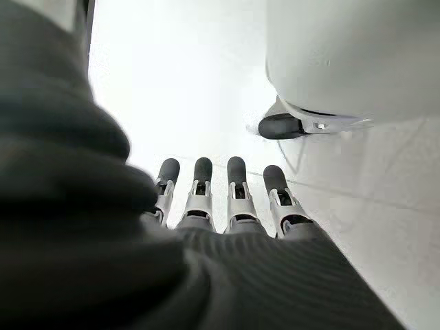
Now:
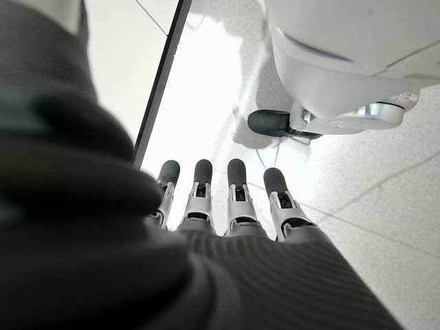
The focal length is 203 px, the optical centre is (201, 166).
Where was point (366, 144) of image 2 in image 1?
[229, 113]
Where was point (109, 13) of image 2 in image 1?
out of view
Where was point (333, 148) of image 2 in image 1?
[207, 122]
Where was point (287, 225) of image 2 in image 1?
on the gripper
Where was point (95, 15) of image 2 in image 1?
out of view
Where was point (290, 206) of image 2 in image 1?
on the gripper
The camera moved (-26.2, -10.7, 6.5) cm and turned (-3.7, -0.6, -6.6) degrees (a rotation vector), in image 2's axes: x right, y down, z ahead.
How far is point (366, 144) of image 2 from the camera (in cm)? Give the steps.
In image 1: (229, 113)
Lens distortion: small
Without the rotation = (229, 113) rotated by (3.7, 0.6, 6.6) degrees = (239, 102)
Shift in x = 239 − 366 = -127 px
Pixels from centre = 239 − 201 = 38 px
Depth = (focal length × move right − pixels from centre × move ahead) ÷ shift = (203 × (-26.2) − 38 × 6.5) ÷ (-127) = (-5318.6 − 247) ÷ (-127) = -5565.6 ÷ (-127) = 43.8 cm
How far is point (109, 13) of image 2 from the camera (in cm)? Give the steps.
In image 1: out of view, so can't triangulate
Depth by eye ≈ 34.4 cm
